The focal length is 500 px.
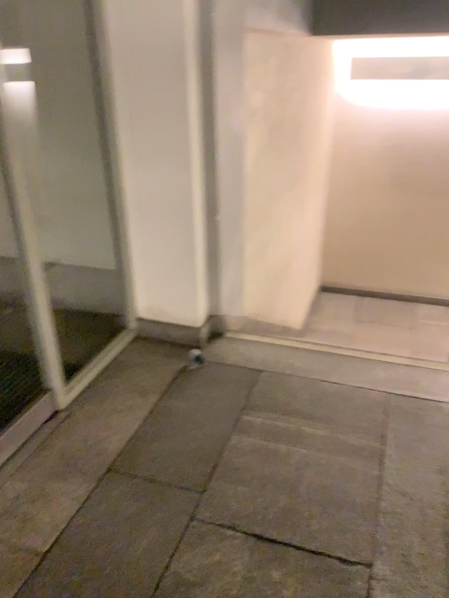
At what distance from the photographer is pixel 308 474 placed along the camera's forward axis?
1.75 m

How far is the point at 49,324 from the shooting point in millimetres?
2072

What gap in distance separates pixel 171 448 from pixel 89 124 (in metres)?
1.57

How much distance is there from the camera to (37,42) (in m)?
2.36

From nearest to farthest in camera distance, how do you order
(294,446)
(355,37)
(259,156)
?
(294,446)
(259,156)
(355,37)

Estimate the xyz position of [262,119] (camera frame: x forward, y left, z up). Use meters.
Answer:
(2.57, -0.20, 0.89)

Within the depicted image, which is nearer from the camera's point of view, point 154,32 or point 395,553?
point 395,553

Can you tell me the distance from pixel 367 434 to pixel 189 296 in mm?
1071

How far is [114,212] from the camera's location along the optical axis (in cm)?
255

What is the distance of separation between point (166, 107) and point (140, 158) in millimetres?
246

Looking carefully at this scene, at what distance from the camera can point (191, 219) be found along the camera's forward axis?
234 cm

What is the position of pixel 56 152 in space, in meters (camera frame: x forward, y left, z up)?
(2.47, 0.83, 0.70)

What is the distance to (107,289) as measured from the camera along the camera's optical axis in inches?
109

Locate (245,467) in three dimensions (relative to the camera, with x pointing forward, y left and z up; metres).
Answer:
(1.78, -0.08, -0.62)

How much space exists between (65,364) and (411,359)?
1639mm

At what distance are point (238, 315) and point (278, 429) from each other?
1.12 metres

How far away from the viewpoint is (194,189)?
7.50 feet

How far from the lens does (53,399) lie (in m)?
2.06

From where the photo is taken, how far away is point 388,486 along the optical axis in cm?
170

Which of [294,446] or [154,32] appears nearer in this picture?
[294,446]

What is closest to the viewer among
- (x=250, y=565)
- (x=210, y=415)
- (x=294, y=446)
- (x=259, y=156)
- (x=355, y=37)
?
(x=250, y=565)

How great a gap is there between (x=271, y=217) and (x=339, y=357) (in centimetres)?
91

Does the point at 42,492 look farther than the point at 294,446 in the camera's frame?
No
